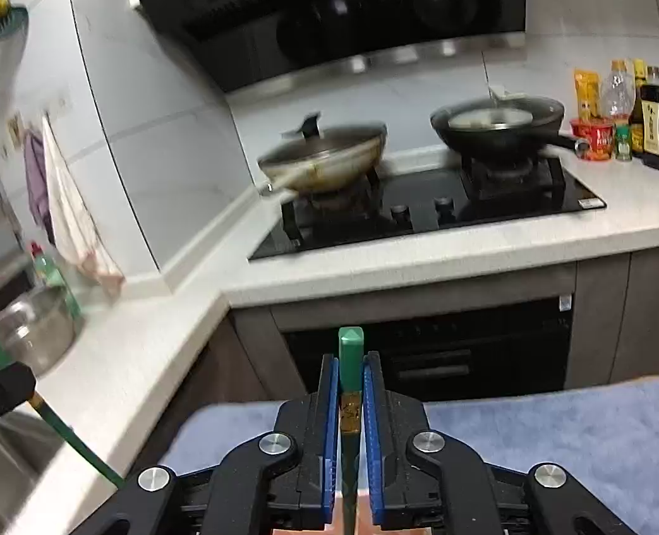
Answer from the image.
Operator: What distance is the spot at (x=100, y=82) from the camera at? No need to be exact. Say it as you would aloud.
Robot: sixty-four centimetres
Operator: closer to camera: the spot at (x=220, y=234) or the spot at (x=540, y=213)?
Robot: the spot at (x=540, y=213)
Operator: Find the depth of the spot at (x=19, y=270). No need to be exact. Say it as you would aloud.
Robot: eighty-five centimetres
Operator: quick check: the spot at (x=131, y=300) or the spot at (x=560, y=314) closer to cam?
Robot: the spot at (x=560, y=314)
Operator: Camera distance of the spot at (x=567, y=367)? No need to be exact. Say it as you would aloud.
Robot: seventy-two centimetres
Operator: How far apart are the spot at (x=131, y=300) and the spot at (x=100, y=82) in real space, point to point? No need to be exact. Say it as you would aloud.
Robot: fifty centimetres
